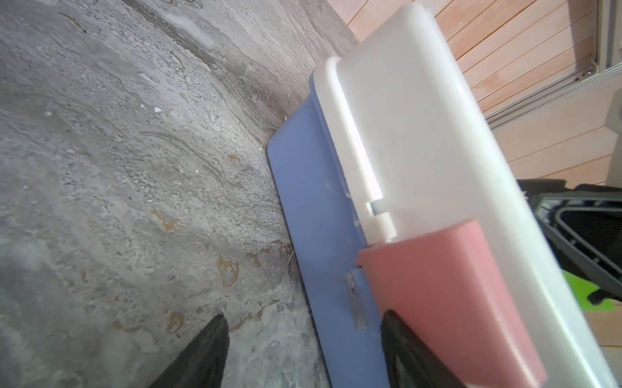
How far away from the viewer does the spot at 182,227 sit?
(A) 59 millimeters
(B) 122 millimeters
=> B
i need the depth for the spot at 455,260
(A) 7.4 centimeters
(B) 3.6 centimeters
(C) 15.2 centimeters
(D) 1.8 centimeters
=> A
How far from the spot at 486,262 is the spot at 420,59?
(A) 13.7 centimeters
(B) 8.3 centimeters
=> B
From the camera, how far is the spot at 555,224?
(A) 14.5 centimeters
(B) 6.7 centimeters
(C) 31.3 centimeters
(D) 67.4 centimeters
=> A
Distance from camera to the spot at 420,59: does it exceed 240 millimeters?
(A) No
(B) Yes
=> A
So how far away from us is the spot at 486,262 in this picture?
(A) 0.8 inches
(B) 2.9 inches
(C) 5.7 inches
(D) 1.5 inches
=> B
